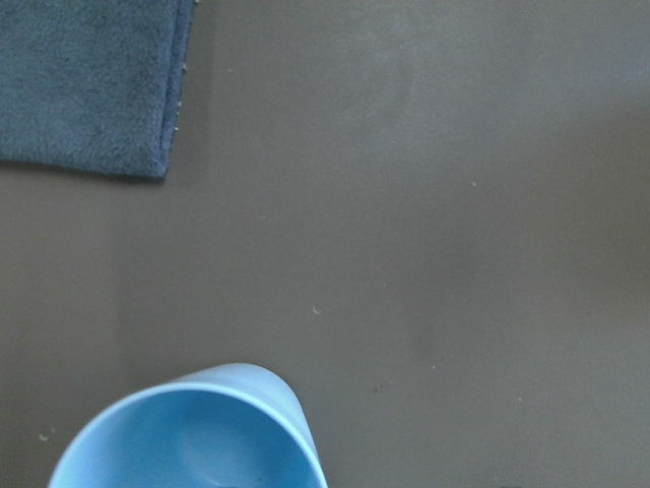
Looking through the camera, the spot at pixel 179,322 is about 21 centimeters away.
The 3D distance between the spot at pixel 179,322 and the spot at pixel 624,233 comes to 21 centimeters.
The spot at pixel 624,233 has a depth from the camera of 22 centimeters.
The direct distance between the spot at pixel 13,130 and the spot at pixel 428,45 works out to 19 centimeters.
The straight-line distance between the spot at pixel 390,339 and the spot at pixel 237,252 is 8 centimeters.
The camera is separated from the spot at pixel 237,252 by 21 centimeters.
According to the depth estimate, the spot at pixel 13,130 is 20 centimeters from the camera.
